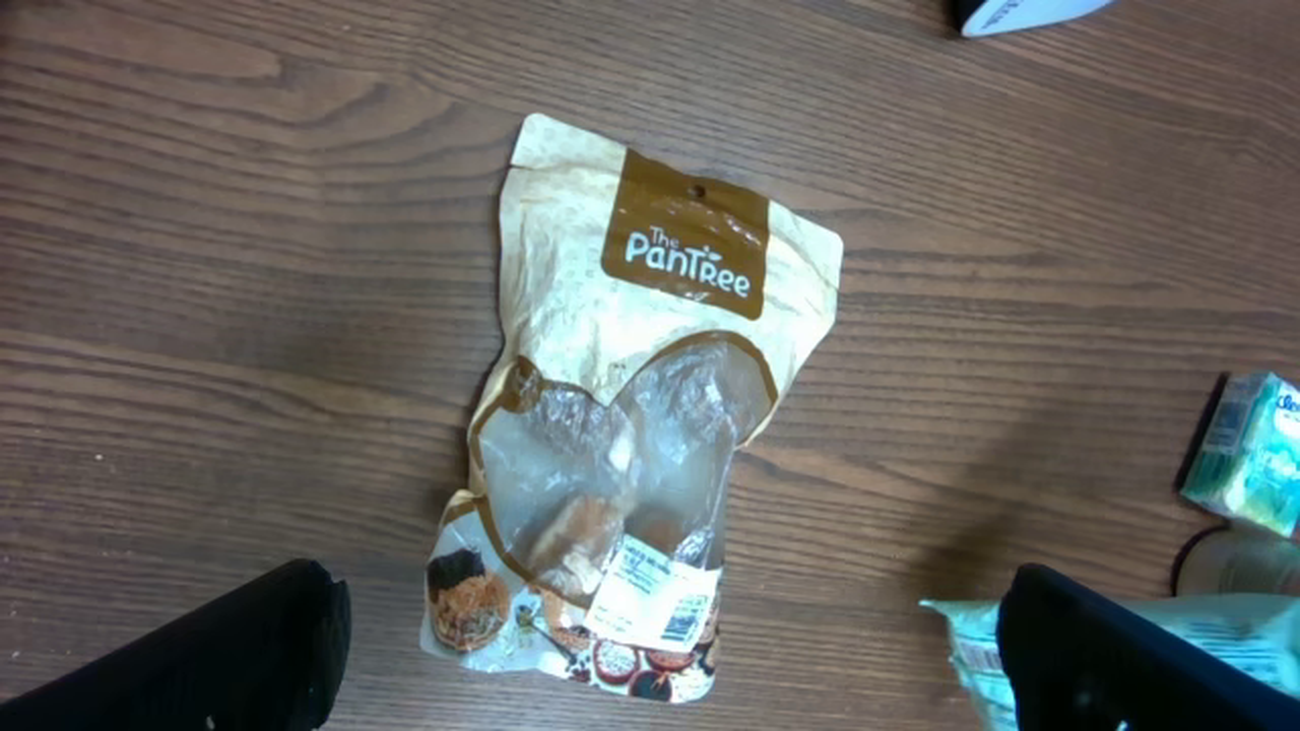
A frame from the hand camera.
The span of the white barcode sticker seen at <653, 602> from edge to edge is 4.5 cm.
